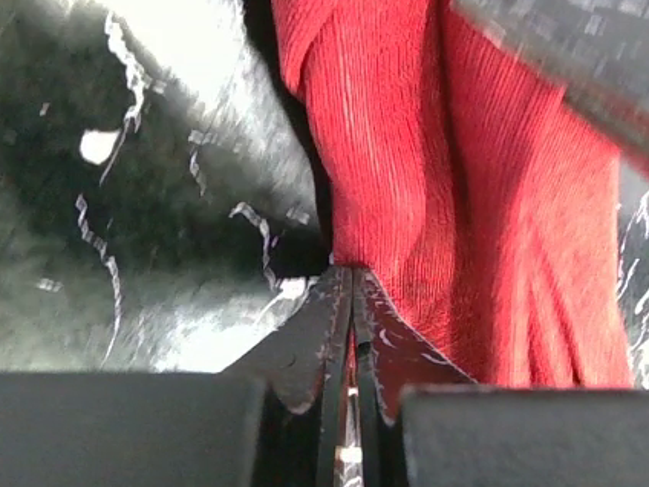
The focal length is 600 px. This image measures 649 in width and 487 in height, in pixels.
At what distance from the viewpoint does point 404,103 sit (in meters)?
0.126

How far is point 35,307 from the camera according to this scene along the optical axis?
12.0 centimetres

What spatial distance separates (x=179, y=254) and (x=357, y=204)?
0.040 meters

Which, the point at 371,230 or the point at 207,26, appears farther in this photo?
the point at 371,230

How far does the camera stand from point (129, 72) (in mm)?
108

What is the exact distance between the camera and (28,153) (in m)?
0.107

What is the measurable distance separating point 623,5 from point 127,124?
92 millimetres

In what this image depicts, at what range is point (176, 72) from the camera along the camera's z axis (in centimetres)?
11.2

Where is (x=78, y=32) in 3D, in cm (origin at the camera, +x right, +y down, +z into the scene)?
(-4.2, -3.6, 10.1)

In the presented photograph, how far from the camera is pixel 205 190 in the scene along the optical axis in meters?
0.126

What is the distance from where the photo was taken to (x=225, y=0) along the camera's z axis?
110 mm

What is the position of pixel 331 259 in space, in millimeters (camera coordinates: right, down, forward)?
(2, 4, 148)

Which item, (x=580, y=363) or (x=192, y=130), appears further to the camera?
(x=580, y=363)

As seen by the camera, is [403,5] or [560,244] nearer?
[403,5]

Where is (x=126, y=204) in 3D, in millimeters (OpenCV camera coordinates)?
(-39, -8, 119)

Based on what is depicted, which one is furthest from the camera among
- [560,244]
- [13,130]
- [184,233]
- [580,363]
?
[580,363]

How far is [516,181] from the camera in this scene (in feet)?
0.409

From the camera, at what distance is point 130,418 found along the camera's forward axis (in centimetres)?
3.6

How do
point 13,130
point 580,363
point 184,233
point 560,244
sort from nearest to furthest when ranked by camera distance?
point 13,130
point 184,233
point 560,244
point 580,363

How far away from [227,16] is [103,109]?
0.029 m

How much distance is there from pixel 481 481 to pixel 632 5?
9.2 centimetres

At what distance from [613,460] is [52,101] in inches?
4.05
